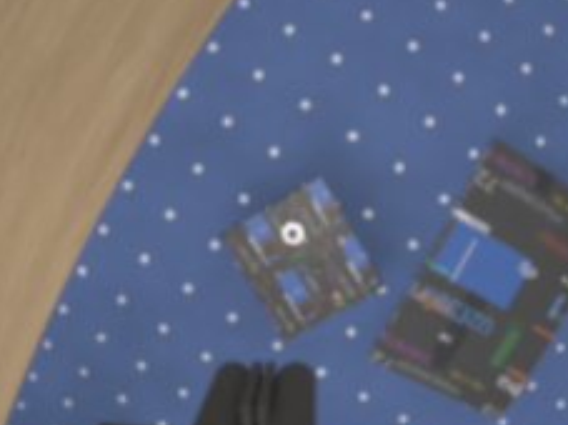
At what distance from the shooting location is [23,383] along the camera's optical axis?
1.349 ft

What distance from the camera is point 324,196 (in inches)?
13.36

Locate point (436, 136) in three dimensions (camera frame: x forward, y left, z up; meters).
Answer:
(0.360, -0.120, 0.061)

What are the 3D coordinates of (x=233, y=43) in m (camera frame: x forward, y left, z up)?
(0.363, 0.040, 0.134)

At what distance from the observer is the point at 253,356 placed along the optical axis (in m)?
0.39

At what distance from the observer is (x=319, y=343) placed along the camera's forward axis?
38.5cm

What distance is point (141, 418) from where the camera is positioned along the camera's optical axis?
15.94 inches

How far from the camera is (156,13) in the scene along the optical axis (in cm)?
127.1

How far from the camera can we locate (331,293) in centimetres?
34.7

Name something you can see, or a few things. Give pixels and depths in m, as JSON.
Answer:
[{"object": "box", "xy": [306, 263], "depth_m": 0.346}, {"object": "book", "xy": [494, 283], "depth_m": 0.358}]

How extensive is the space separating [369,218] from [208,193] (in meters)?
0.13

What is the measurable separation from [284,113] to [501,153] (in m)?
0.17

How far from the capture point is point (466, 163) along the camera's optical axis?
36.1cm
